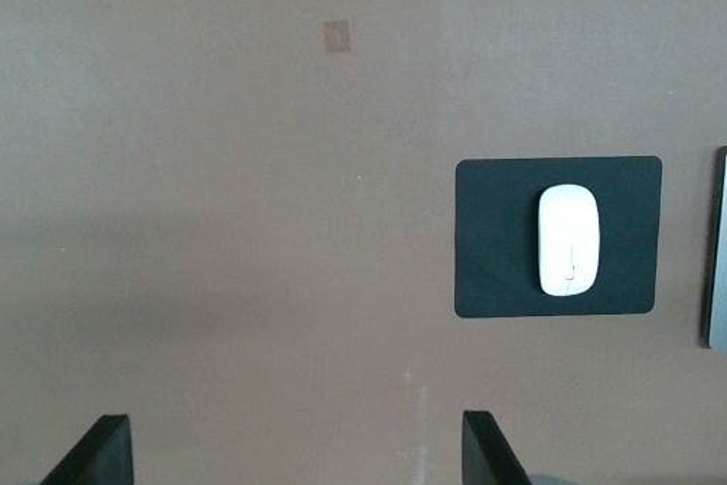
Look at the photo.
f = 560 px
Prompt: width of the mouse located at 567,241 (meters)? Digits only.
Response: 0.060

Prompt: So how long's the mouse located at 567,241 (meters)? Digits only.
Response: 0.109

